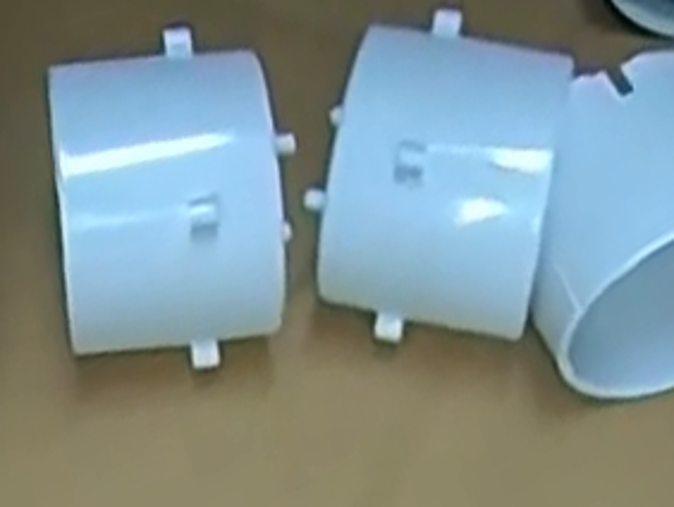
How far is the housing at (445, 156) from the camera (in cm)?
28.2
